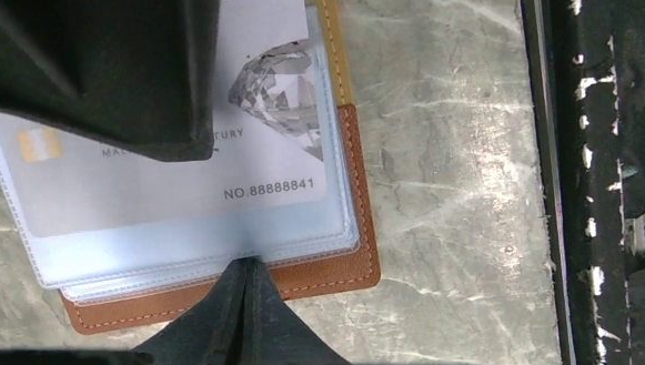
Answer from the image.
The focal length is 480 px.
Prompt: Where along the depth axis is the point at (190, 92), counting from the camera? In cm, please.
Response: 8.4 cm from the camera.

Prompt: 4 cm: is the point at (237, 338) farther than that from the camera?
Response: Yep.

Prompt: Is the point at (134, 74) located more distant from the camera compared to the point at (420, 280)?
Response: Nope.

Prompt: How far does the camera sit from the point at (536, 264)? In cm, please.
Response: Roughly 15.6 cm from the viewpoint.

